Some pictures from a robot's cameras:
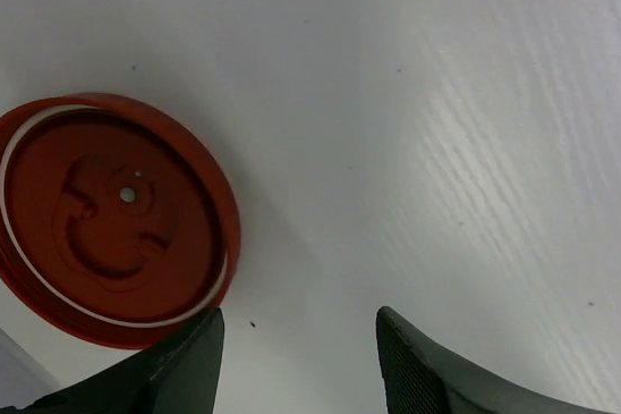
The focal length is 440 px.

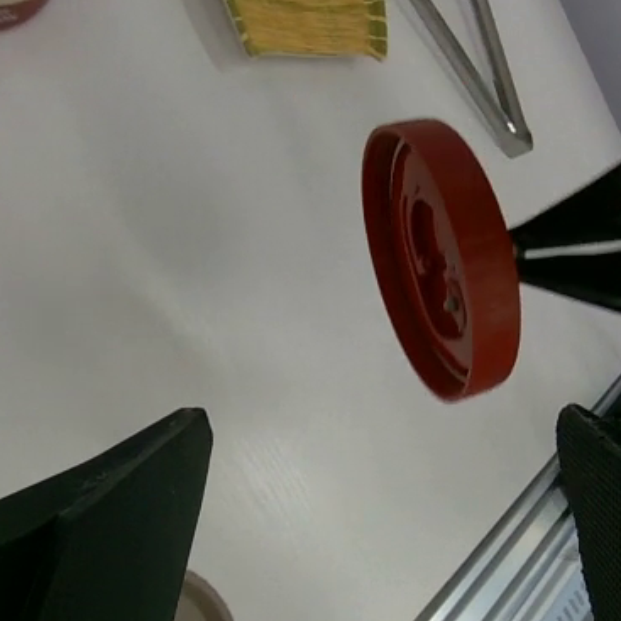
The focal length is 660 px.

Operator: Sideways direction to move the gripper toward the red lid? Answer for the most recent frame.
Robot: right
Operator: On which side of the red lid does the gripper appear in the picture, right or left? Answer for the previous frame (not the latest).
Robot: right
